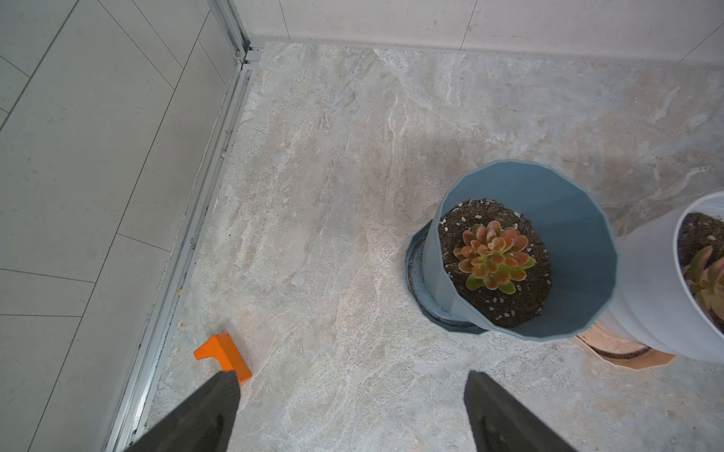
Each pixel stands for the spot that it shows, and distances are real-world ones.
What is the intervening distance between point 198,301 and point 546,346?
427mm

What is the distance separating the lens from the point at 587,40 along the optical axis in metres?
0.391

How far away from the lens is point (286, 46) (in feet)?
1.435

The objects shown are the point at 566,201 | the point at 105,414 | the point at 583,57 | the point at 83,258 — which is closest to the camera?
the point at 566,201

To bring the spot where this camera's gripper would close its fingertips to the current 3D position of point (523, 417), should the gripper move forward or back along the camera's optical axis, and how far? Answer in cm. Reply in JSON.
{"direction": "back", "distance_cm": 2.6}

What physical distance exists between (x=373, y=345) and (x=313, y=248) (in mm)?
137

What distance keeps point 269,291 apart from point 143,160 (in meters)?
0.236

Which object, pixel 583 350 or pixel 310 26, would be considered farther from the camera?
pixel 310 26

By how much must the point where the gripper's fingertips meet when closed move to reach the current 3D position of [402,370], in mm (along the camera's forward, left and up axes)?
(198, -59, -94)

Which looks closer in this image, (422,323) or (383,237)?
(422,323)

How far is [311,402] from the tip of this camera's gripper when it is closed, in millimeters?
236

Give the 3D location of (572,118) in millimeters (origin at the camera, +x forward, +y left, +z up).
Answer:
(371, -326, 164)

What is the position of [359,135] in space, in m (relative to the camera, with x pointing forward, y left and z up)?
(0.382, -0.011, 0.144)

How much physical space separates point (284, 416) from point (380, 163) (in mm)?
323

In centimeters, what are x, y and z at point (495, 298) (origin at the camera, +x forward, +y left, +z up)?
(24.0, -13.7, -5.4)

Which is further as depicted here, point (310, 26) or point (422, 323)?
point (310, 26)

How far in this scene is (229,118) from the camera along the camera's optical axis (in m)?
0.431

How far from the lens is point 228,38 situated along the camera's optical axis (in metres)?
0.449

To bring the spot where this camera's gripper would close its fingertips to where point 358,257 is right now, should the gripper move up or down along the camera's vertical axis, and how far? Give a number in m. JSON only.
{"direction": "up", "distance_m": 0.025}

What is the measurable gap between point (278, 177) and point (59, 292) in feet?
0.857

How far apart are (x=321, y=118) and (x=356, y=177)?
0.113m

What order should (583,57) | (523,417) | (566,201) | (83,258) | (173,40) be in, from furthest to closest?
(583,57) > (173,40) > (83,258) > (566,201) > (523,417)

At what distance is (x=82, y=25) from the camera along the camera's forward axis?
257mm

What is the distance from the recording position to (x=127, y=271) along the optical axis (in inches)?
12.97

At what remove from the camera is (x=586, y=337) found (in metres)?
0.288

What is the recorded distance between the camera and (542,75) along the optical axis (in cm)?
39.5

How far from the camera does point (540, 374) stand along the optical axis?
11.18 inches
